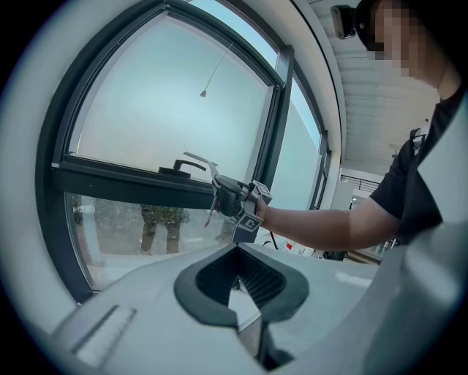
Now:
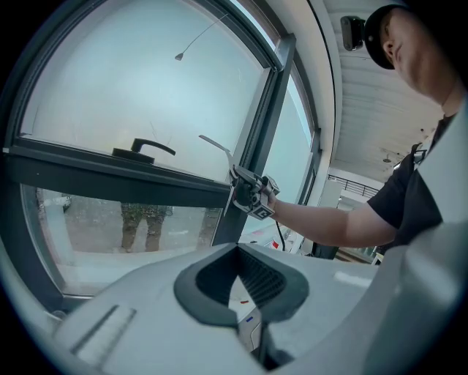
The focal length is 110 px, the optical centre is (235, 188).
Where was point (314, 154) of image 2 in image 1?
[323, 157]
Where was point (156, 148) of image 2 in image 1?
[192, 166]
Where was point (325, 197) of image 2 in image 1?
[336, 198]
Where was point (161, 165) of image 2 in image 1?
[195, 179]
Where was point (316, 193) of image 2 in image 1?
[329, 195]
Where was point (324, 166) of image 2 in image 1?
[334, 167]
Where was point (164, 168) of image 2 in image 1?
[198, 181]
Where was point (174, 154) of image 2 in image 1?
[205, 170]
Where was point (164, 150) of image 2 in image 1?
[197, 167]
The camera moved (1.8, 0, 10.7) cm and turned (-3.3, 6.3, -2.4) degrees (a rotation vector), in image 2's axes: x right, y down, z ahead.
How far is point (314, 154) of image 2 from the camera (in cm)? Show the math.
In image 1: (323, 157)
Lens distortion: too large to triangulate
Estimated depth ≈ 173.5 cm
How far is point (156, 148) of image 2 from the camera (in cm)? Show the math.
In image 1: (192, 166)
Lens distortion: too large to triangulate
Estimated depth ≈ 27.1 cm
